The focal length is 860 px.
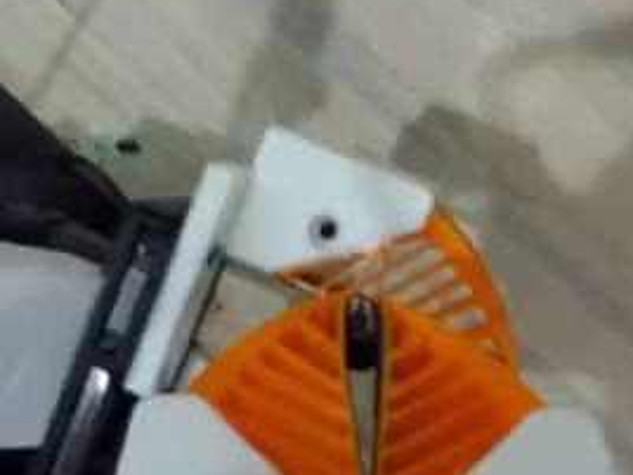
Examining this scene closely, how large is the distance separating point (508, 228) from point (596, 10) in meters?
0.102

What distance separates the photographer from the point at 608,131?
0.376 m

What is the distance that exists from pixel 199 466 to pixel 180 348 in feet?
0.433

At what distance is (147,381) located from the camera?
9.74 inches

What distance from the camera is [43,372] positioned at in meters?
0.244

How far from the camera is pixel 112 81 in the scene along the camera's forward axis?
0.457m

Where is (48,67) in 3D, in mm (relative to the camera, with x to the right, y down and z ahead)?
(-142, -90, 469)

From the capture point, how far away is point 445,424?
13.5cm

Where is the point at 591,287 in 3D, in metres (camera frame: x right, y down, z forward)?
(0.127, 0.023, 0.392)

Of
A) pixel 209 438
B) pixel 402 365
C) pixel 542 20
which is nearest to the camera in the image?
pixel 209 438

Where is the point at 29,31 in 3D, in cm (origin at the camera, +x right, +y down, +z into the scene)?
(-15.2, -10.9, 46.8)

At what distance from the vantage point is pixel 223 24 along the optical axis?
42.9 cm

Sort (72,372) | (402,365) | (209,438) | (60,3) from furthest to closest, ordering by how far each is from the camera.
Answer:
1. (60,3)
2. (72,372)
3. (402,365)
4. (209,438)

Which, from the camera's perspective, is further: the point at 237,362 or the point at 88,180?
the point at 88,180

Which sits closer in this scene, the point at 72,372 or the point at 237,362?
the point at 237,362

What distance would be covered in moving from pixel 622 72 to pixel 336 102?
0.131 meters

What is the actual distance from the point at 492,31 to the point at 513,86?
0.085ft

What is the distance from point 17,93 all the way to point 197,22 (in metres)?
0.116

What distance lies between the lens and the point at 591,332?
0.397m

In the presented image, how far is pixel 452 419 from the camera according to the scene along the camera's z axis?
5.30 inches

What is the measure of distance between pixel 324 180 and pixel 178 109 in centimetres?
22.1

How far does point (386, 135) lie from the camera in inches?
16.20
